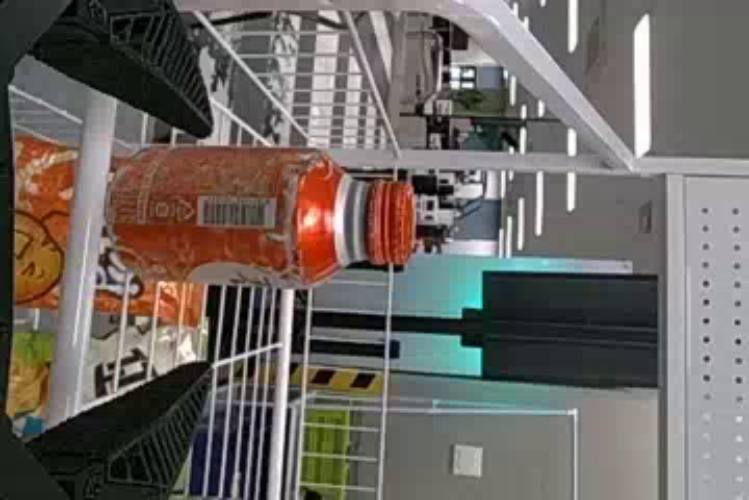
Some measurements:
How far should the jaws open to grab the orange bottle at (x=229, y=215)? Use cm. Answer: 5.8 cm
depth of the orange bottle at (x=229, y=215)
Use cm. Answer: 18.1 cm
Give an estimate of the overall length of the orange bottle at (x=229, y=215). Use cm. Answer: 13.2 cm
